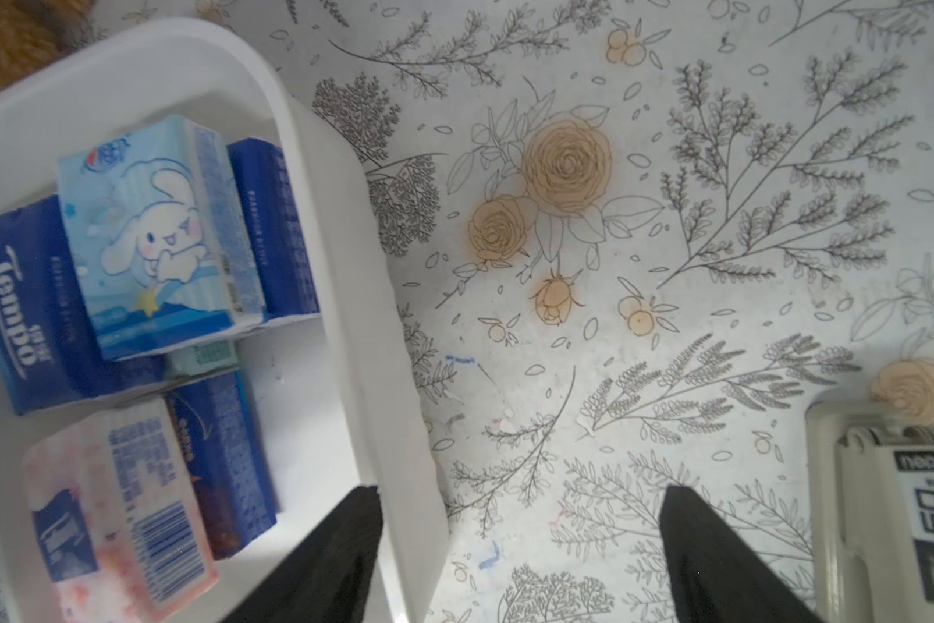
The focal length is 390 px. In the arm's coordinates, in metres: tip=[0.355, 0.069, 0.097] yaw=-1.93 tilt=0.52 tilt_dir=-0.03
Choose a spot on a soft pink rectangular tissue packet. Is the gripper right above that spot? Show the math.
Soft pink rectangular tissue packet: pixel (109, 487)
Going straight down, the gripper lands at: (556, 410)
Error right in the picture ≈ -0.152 m
Error up in the picture ≈ -0.016 m
Picture right, in the arm's axes = (cos(yaw), sin(yaw)) = (cos(-1.93), sin(-1.93)) = (-0.352, -0.936)
Picture up, in the arm's axes = (-sin(yaw), cos(yaw)) = (0.936, -0.352)
Move = error right × picture right + error up × picture up = -0.152 × (-0.352, -0.936) + (-0.016) × (0.936, -0.352) = (0.039, 0.148) m
Goal = tip + move = (0.355, 0.069) + (0.039, 0.148) = (0.394, 0.217) m
Length of the move = √(0.039² + 0.148²) = 0.153 m
Lined up (within 0.02 m)? 0.153 ≥ 0.02, so no
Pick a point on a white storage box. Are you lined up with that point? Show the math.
White storage box: pixel (93, 101)
Going straight down, the gripper lands at: (556, 410)
Error right in the picture ≈ -0.163 m
Error up in the picture ≈ 0.113 m
Picture right, in the arm's axes = (cos(yaw), sin(yaw)) = (cos(-1.93), sin(-1.93)) = (-0.352, -0.936)
Picture up, in the arm's axes = (-sin(yaw), cos(yaw)) = (0.936, -0.352)
Move = error right × picture right + error up × picture up = -0.163 × (-0.352, -0.936) + 0.113 × (0.936, -0.352) = (0.163, 0.113) m
Goal = tip + move = (0.355, 0.069) + (0.163, 0.113) = (0.518, 0.182) m
Length of the move = √(0.163² + 0.113²) = 0.198 m
Lined up (within 0.02 m)? 0.198 ≥ 0.02, so no
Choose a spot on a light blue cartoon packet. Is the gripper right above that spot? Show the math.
Light blue cartoon packet: pixel (159, 247)
Going straight down, the gripper lands at: (556, 410)
Error right in the picture ≈ -0.128 m
Error up in the picture ≈ 0.063 m
Picture right, in the arm's axes = (cos(yaw), sin(yaw)) = (cos(-1.93), sin(-1.93)) = (-0.352, -0.936)
Picture up, in the arm's axes = (-sin(yaw), cos(yaw)) = (0.936, -0.352)
Move = error right × picture right + error up × picture up = -0.128 × (-0.352, -0.936) + 0.063 × (0.936, -0.352) = (0.104, 0.098) m
Goal = tip + move = (0.355, 0.069) + (0.104, 0.098) = (0.459, 0.167) m
Length of the move = √(0.104² + 0.098²) = 0.143 m
Lined up (within 0.02 m)? 0.143 ≥ 0.02, so no
